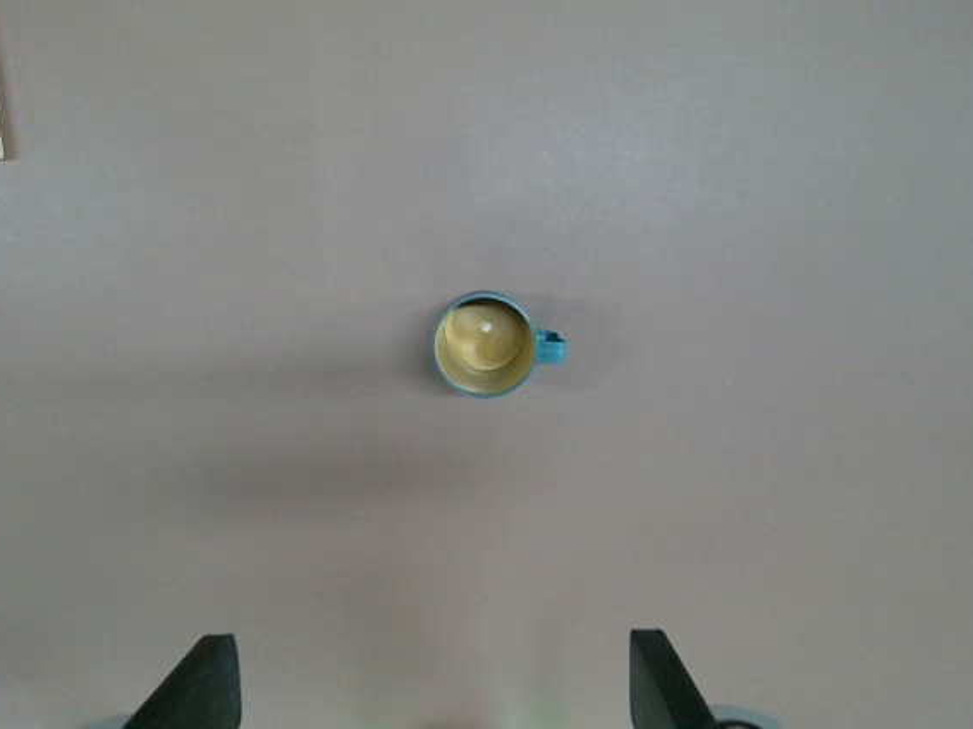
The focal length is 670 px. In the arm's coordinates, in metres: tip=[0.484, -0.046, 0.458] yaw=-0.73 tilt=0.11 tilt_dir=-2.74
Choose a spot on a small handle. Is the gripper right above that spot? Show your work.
Small handle: at (549, 343)
Where the gripper would land: (484, 361)
Error right in the picture ≈ 0.056 m
Error up in the picture ≈ 0.021 m
Picture right, in the arm's axes = (cos(yaw), sin(yaw)) = (cos(-0.73), sin(-0.73)) = (0.745, -0.667)
Picture up, in the arm's axes = (-sin(yaw), cos(yaw)) = (0.667, 0.745)
Move = error right · picture right + error up · picture up = 0.056 · (0.745, -0.667) + 0.021 · (0.667, 0.745) = (0.056, -0.022) m
Goal = tip + move = (0.484, -0.046) + (0.056, -0.022) = (0.540, -0.068) m
Distance to move = √(0.056² + (-0.022)²) = 0.060 m
Lined up (within 0.02 m)? 0.060 ≥ 0.02, so no
